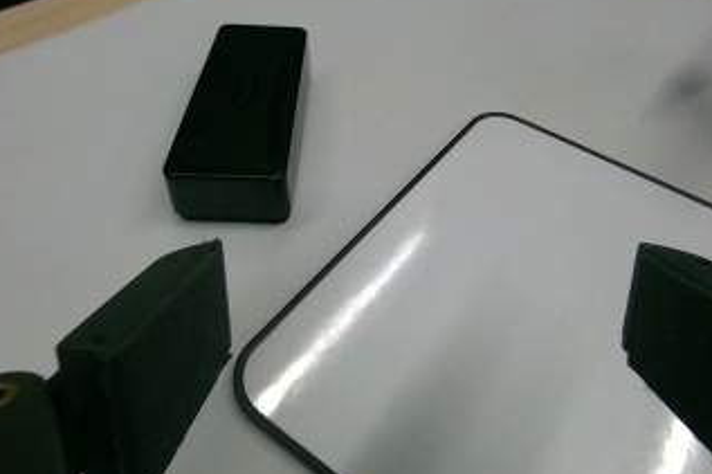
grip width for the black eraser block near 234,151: 5.0 cm
